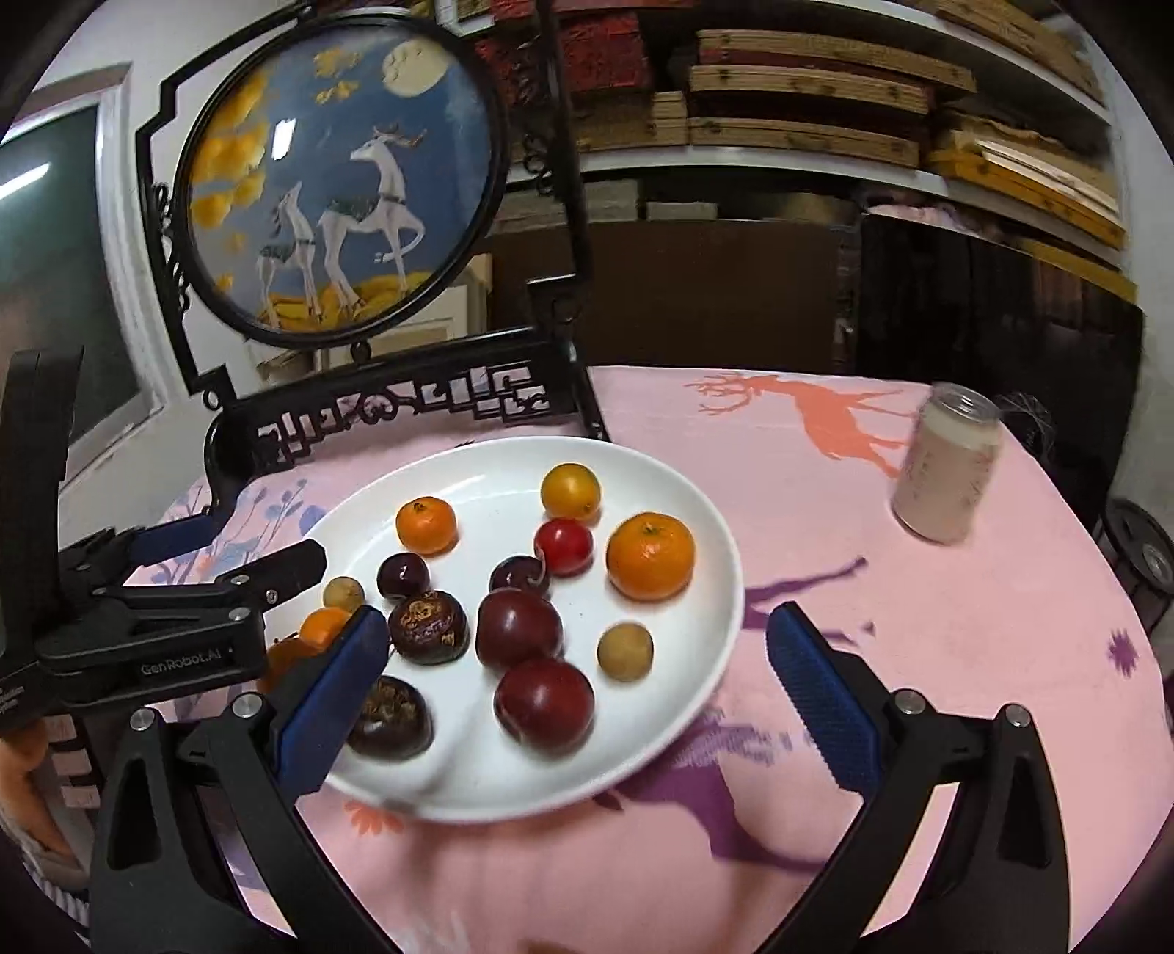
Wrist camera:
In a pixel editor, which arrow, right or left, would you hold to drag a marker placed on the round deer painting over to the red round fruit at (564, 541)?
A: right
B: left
A
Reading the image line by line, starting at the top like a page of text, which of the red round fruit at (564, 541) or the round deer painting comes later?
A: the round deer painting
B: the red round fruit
B
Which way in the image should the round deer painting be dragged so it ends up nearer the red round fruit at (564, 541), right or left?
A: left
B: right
B
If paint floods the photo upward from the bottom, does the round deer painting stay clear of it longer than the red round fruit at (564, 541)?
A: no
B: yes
B
